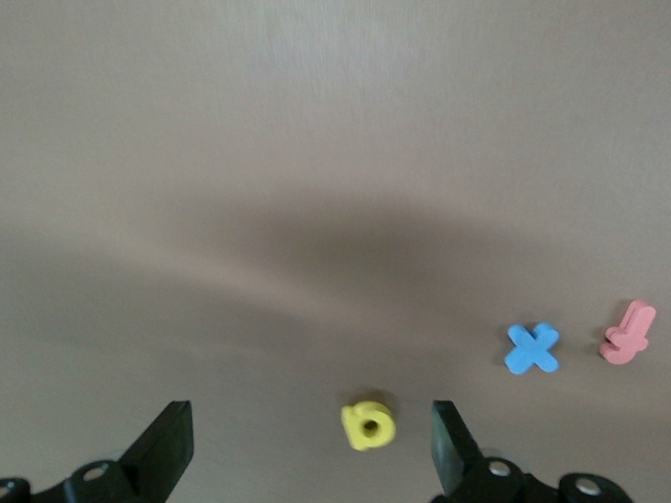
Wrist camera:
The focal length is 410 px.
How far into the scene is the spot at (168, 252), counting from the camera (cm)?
19.3 cm.
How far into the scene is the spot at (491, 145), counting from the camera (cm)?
17.8 cm.
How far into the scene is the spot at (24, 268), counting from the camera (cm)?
19.6 cm.
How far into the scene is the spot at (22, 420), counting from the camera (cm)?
22.2 cm.
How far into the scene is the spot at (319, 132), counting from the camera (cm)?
17.7 cm.
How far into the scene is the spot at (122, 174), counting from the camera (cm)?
18.3 cm.
